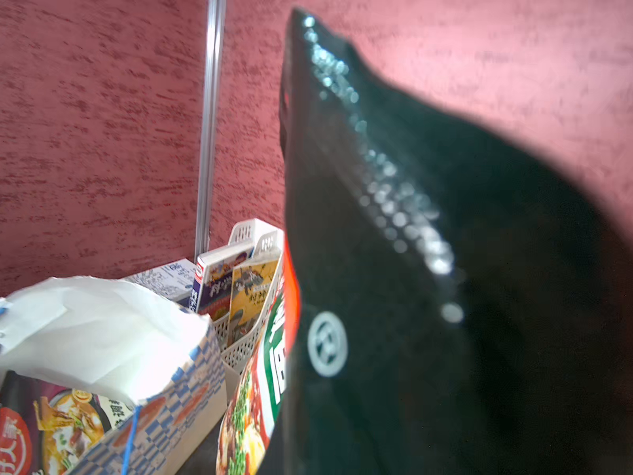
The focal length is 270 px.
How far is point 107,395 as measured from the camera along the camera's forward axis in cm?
40.1

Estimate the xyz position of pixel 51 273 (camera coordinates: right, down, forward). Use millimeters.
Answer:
(-694, 87, 664)

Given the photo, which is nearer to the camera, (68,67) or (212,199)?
(68,67)

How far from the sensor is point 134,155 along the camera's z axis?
28.39 inches

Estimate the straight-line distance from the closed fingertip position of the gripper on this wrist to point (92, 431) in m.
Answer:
0.42

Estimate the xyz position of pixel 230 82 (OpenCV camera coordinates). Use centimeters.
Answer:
(-26.0, -43.0, 77.5)

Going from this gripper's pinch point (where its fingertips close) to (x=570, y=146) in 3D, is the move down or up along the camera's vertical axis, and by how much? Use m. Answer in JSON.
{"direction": "up", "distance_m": 0.168}

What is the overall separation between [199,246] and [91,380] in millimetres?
633

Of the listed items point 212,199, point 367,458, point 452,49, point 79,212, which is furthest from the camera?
point 212,199

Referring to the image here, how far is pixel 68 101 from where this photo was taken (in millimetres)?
577

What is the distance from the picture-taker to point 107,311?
353 mm

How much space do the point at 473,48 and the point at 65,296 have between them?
664mm

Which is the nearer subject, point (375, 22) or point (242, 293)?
point (375, 22)

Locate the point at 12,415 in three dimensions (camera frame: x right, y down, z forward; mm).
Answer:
(-320, 174, 267)

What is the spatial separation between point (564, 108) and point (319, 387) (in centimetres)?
51.5

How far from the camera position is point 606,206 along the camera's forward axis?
1.255 ft

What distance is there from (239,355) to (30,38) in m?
0.75

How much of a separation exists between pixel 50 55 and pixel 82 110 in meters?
0.10

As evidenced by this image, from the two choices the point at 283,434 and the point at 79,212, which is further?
the point at 79,212

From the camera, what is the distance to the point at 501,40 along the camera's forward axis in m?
0.41

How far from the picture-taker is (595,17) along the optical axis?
353 millimetres

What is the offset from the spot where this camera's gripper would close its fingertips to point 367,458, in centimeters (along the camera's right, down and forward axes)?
(1.2, -1.4, -4.9)

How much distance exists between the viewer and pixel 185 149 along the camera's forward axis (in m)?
0.83

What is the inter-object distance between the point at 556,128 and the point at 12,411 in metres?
0.74

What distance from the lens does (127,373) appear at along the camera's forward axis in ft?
1.36

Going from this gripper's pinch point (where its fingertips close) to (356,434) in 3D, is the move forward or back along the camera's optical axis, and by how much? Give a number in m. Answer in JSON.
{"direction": "back", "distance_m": 0.050}

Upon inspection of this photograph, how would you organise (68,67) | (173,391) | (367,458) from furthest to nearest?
(68,67)
(173,391)
(367,458)
